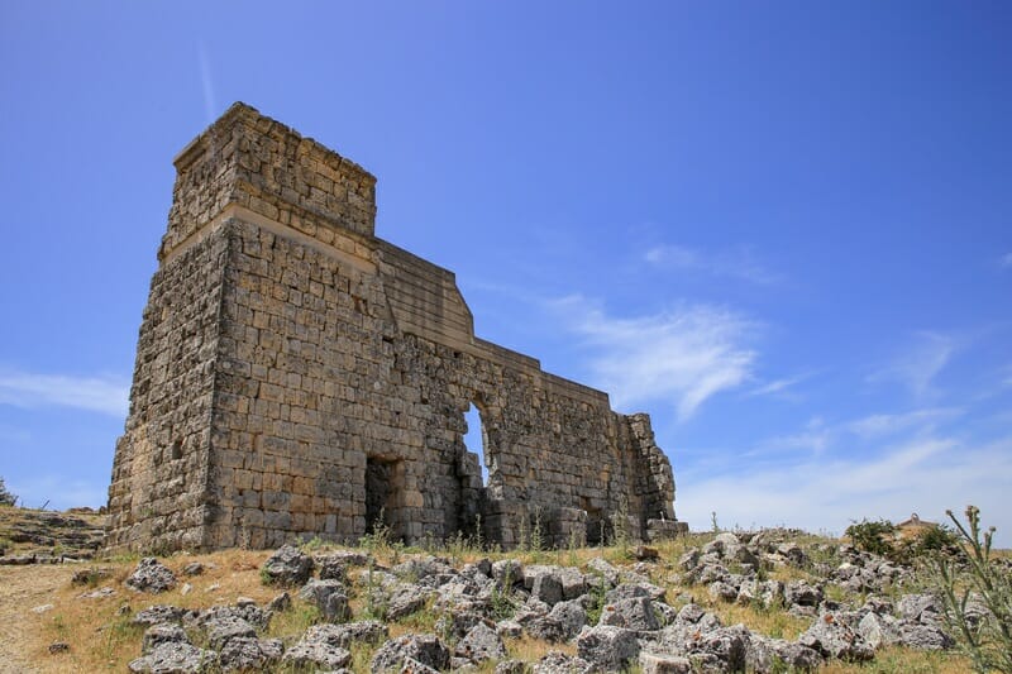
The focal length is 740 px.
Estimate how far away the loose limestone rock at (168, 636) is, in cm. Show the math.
Edge pixels: (141, 649), (188, 637)
Actual size ≈ 38.7 cm
Apparent size = √((188 - 141)² + (649 - 637)²) = 49 px
Depth = focal length × actual size / apparent size = 740 × 38.7 / 49 = 584.4 cm
